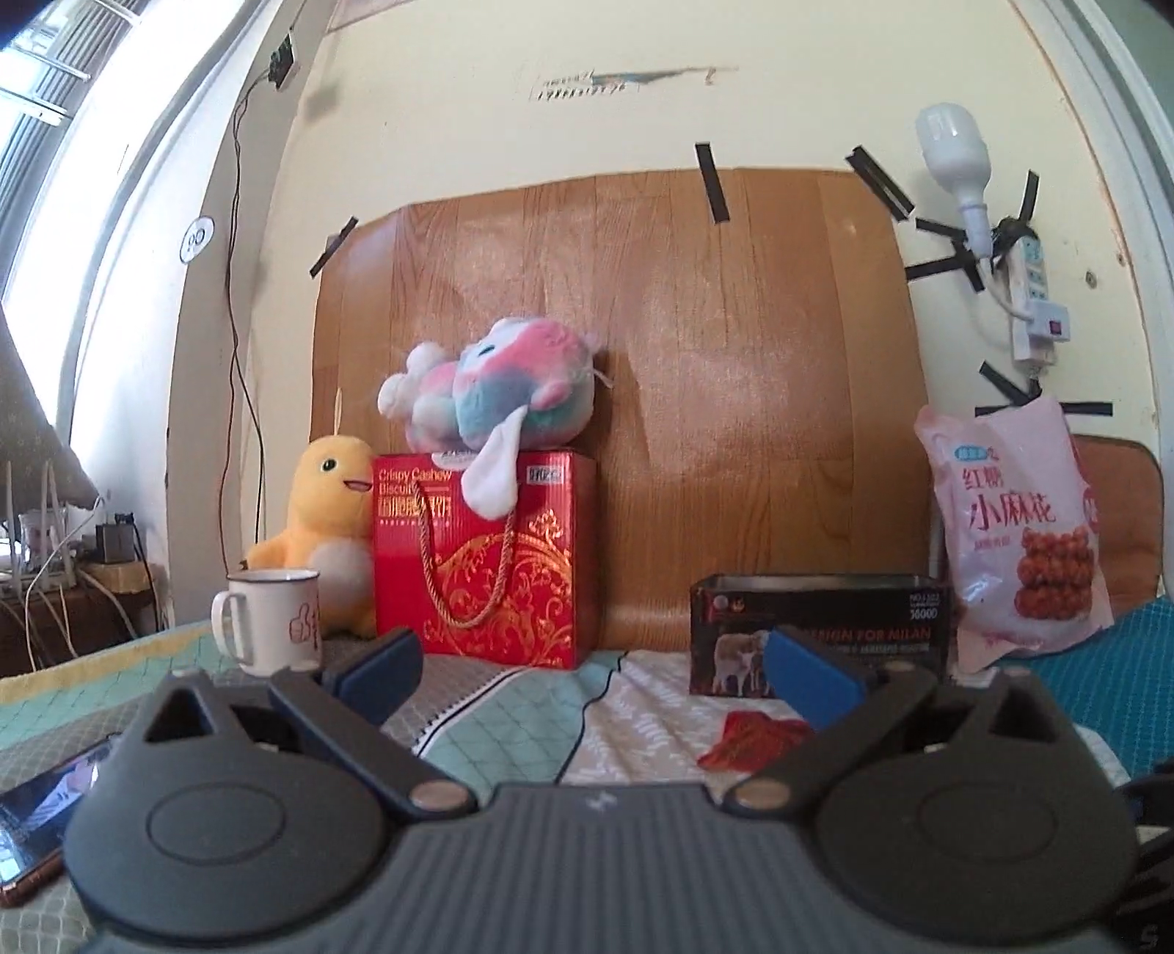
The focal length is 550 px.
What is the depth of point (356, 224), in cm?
64.6
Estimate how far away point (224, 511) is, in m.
0.66
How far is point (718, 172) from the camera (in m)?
0.55
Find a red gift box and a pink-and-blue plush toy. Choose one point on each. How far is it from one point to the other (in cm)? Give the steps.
Red gift box: pixel (523, 604), depth ≈ 48.0 cm
Pink-and-blue plush toy: pixel (519, 389), depth ≈ 44.5 cm
Offset in the image plane ≈ 18.5 cm
Depth offset = 48.0 − 44.5 = 3.5 cm
Distance = √(offset in the image plane² + depth offset²) = √(18.5² + 3.5²) = 18.8 cm
